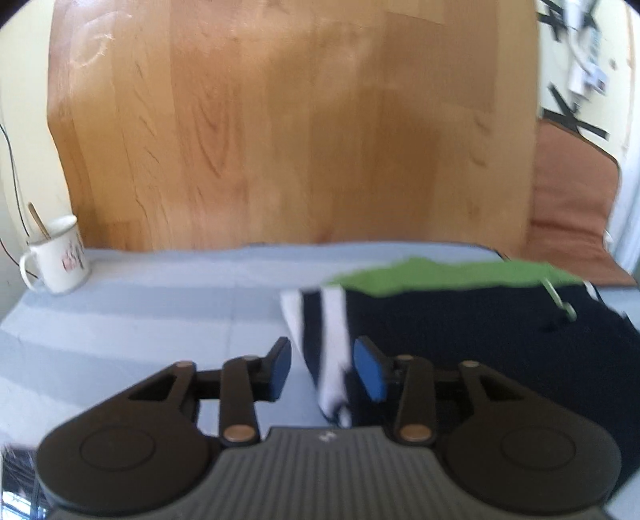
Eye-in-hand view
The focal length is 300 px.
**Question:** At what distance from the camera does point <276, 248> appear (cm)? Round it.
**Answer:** Approximately 42 centimeters.

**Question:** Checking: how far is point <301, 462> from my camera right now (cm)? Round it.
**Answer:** Approximately 5 centimeters.

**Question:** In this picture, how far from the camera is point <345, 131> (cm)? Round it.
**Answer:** Approximately 36 centimeters.

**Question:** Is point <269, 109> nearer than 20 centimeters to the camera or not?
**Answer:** No.

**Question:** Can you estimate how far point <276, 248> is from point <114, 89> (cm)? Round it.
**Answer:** Approximately 33 centimeters.

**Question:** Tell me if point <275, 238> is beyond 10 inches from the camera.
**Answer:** Yes.

